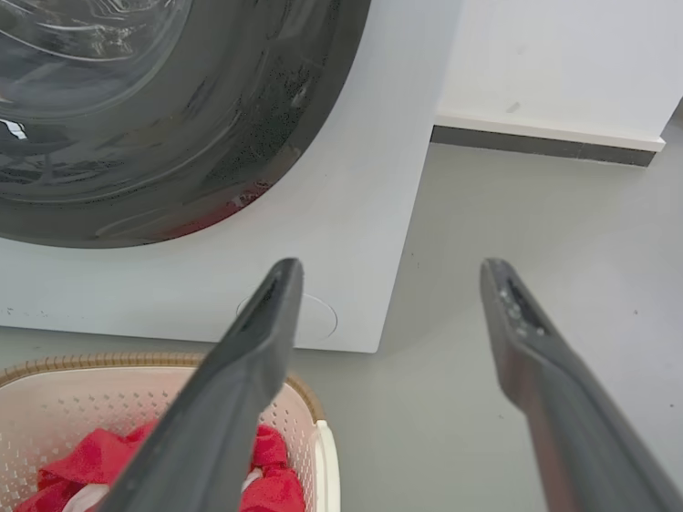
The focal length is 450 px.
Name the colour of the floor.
Grey
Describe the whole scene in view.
A white front-loading machine with a round dark door stands on a grey floor. In front of it is a light perforated basket with a tan rim, holding red and white cloth. Two dark gripper fingers reach in from the bottom of the view.
Guess how far the spot at pixel (452, 376) is from the lens. Report lengths in inches.
23.8
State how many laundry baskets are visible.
One
camera to the white wall at (606, 24) distance pls
Report lengths in inches.
32.8
